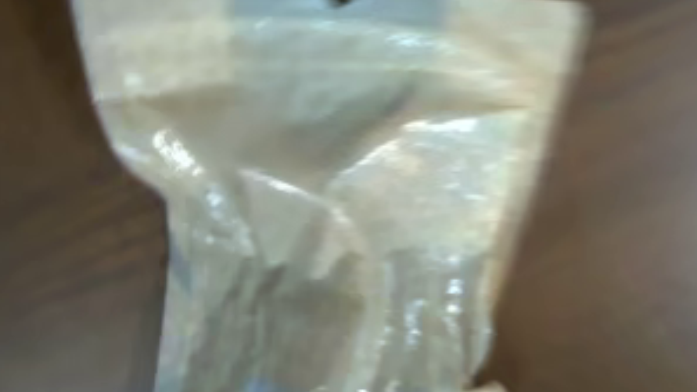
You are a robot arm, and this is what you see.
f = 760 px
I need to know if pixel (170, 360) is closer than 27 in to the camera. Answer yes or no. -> Yes
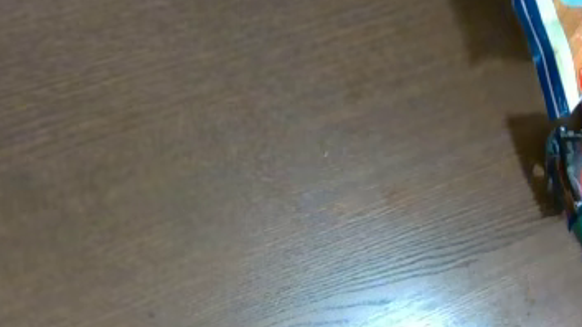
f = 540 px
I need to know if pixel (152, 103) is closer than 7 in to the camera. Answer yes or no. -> No
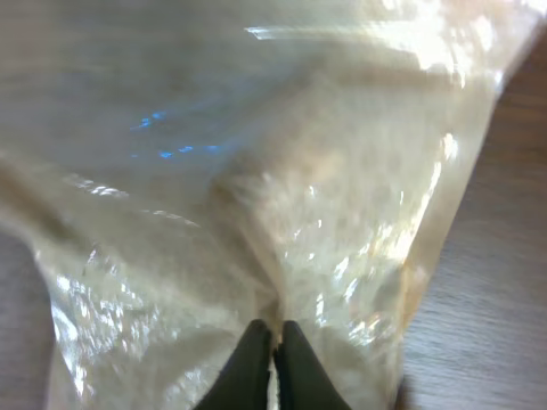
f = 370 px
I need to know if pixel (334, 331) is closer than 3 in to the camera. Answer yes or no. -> No
